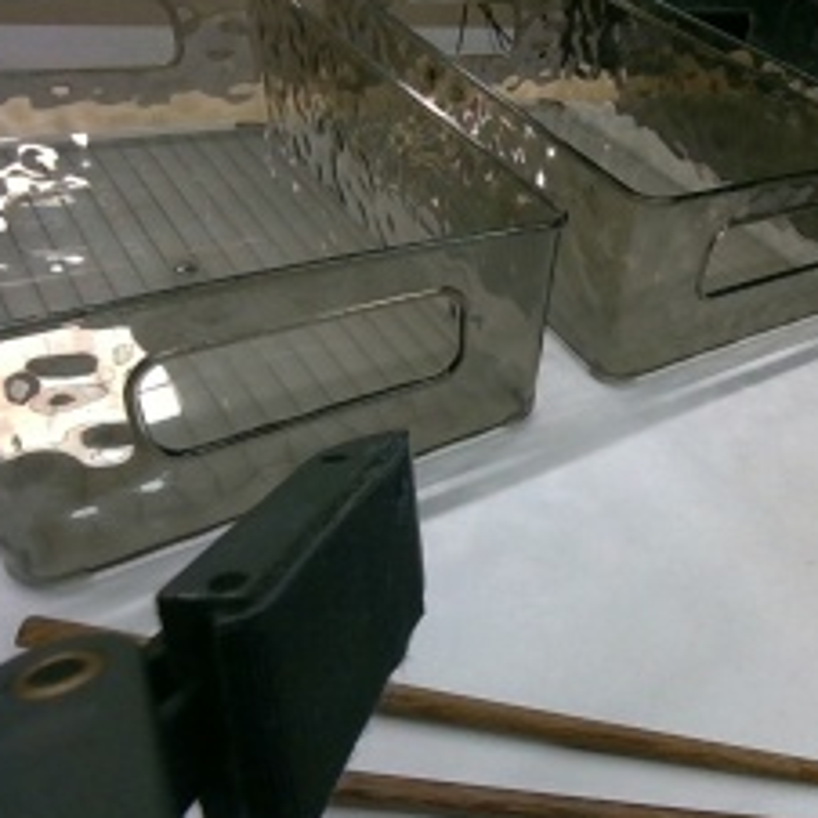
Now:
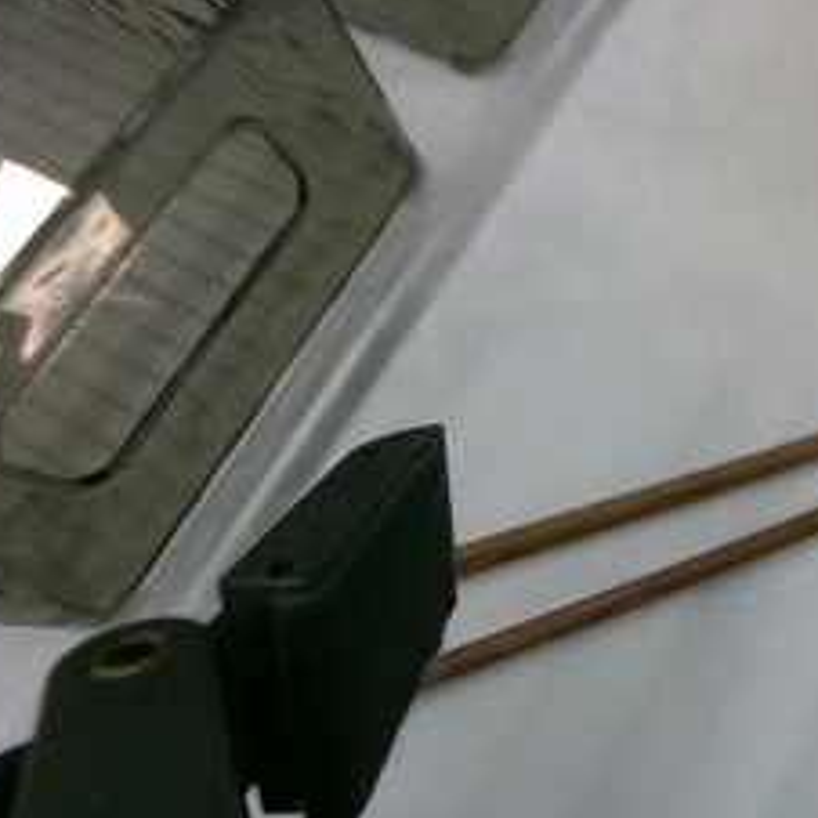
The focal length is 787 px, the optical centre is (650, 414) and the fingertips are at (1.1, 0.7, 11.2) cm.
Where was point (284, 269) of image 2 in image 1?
[385, 414]
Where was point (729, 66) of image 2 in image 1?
[787, 464]
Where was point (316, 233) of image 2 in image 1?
[430, 404]
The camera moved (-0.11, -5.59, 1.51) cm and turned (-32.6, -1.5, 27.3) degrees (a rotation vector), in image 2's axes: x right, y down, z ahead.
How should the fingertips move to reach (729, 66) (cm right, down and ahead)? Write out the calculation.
In image 1: (787, 464)
Lens distortion: small
With the camera's turn undone = (787, 464) rotated by (32.6, 1.5, -27.3) degrees = (722, -96)
Parallax in y = -96 - 66 = -162 px
Pixels from centre = -96 - 414 = -510 px
Depth = (focal length · move down - pixels from centre · move ahead) / parallax = (787 · (-5.59) - (-510) · 1.51) / (-162) = (-4399.33 - (-770.1)) / (-162) = -3629.23 / (-162) = 22.4 cm
Right of the camera = (x - centre x) · depth / focal length = (729 - 650) · 22.4 / 787 = 2.2 cm
Down from the camera = (y - centre y) · depth / focal length = (66 - 414) · 22.4 / 787 = -9.9 cm
From the fingertips = (right, down, depth) - fingertips = (2.2, -9.9, 22.4) - (1.1, 0.7, 11.2) = (1.1, -10.6, 11.2) cm
Between the fingers? no
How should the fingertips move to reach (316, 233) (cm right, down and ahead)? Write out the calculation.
In image 1: (430, 404)
Lens distortion: small
With the camera's turn undone = (430, 404) rotated by (32.6, 1.5, -27.3) degrees = (328, 44)
Parallax in y = 44 - 233 = -189 px
Pixels from centre = 44 - 414 = -370 px
Depth = (focal length · move down - pixels from centre · move ahead) / parallax = (787 · (-5.59) - (-370) · 1.51) / (-189) = (-4399.33 - (-558.7)) / (-189) = -3840.63 / (-189) = 20.3 cm
Right of the camera = (x - centre x) · depth / focal length = (316 - 650) · 20.3 / 787 = -8.6 cm
Down from the camera = (y - centre y) · depth / focal length = (233 - 414) · 20.3 / 787 = -4.7 cm
From the fingertips = (right, down, depth) - fingertips = (-8.6, -4.7, 20.3) - (1.1, 0.7, 11.2) = (-9.7, -5.4, 9.1) cm
Between the fingers? no
